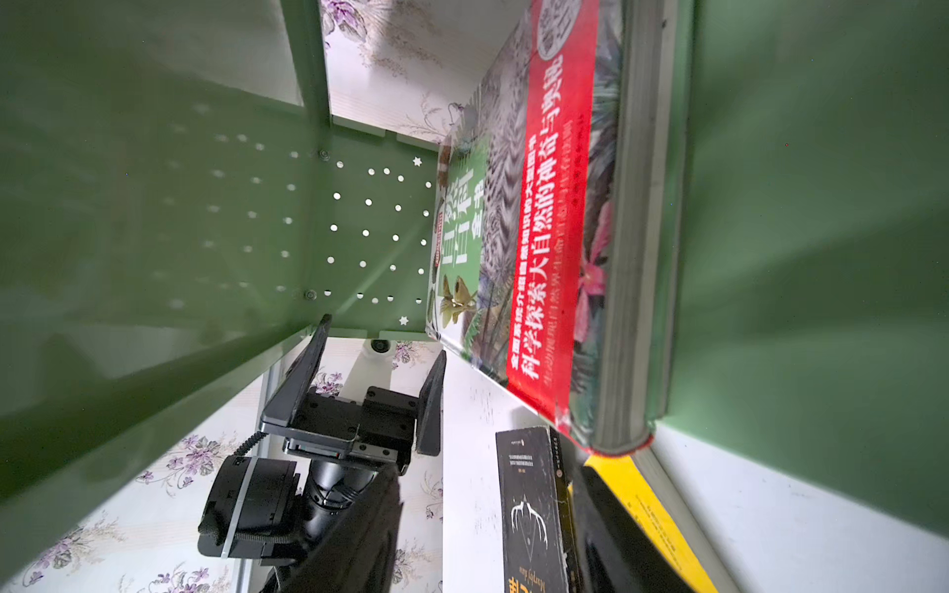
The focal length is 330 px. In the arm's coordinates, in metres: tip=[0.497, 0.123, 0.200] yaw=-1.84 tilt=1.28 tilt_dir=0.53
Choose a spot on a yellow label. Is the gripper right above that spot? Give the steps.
Yellow label: pixel (621, 476)
Going straight down, the gripper lands at: (579, 474)
Offset right in the picture: about -0.127 m, ignoring height (the point only appears right of the landing spot because of the viewpoint)
Offset up in the picture: about -0.035 m
Picture right, in the arm's axes = (cos(yaw), sin(yaw)) = (cos(-1.84), sin(-1.84)) = (-0.266, -0.964)
Picture up, in the arm's axes = (-sin(yaw), cos(yaw)) = (0.964, -0.266)
Move = offset right * picture right + offset up * picture up = -0.127 * (-0.266, -0.964) + (-0.035) * (0.964, -0.266) = (0.000, 0.132) m
Target = tip + move = (0.497, 0.123) + (0.000, 0.132) = (0.497, 0.255) m
Distance to move = sqrt(0.000^2 + 0.132^2) = 0.132 m
Lined up (within 0.02 m)? 0.132 >= 0.02, so no
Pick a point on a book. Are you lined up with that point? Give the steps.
Book: pixel (535, 497)
Going straight down, the gripper lands at: (579, 474)
Offset right in the picture: about -0.238 m
Offset up in the picture: about -0.074 m
Picture right, in the arm's axes = (cos(yaw), sin(yaw)) = (cos(-1.84), sin(-1.84)) = (-0.266, -0.964)
Picture up, in the arm's axes = (-sin(yaw), cos(yaw)) = (0.964, -0.266)
Move = offset right * picture right + offset up * picture up = -0.238 * (-0.266, -0.964) + (-0.074) * (0.964, -0.266) = (-0.008, 0.249) m
Target = tip + move = (0.497, 0.123) + (-0.008, 0.249) = (0.489, 0.372) m
Distance to move = sqrt((-0.008)^2 + 0.249^2) = 0.249 m
Lined up (within 0.02 m)? 0.249 >= 0.02, so no
